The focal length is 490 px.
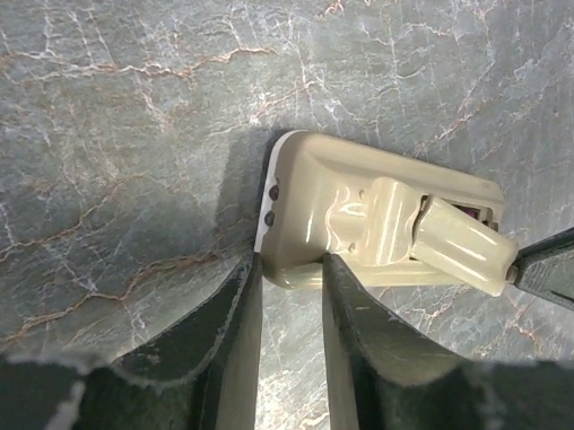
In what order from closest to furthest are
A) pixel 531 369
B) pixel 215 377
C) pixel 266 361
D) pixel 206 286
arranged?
pixel 531 369 < pixel 215 377 < pixel 206 286 < pixel 266 361

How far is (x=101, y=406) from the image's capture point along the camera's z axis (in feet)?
0.121

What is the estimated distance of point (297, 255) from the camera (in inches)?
5.74

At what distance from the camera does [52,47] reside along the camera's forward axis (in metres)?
0.110

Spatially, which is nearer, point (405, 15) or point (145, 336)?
point (145, 336)

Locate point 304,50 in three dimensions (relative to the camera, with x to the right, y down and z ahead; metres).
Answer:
(0.006, -0.053, 0.156)

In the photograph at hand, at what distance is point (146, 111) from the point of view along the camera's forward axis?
0.418 ft

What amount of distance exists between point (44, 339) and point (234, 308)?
5.6 centimetres

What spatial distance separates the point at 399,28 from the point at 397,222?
76 mm

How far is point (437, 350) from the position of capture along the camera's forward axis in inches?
3.11

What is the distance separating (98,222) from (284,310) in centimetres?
7.4

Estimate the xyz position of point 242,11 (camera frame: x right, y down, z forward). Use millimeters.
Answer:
(-13, -58, 139)

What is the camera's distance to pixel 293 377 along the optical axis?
0.601ft

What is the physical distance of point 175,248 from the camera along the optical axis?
14.1 cm

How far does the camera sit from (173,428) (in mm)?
50

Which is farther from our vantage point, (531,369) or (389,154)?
(389,154)

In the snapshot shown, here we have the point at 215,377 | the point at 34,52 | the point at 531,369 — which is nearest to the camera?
the point at 531,369

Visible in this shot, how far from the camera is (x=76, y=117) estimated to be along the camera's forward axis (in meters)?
0.117

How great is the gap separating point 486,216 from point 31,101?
0.572ft

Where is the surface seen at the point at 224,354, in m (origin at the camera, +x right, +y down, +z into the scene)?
(-0.010, 0.022, 0.078)

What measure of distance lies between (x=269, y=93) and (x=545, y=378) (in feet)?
0.424

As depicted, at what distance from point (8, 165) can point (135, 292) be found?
4.6cm

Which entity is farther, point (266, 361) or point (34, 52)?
point (266, 361)
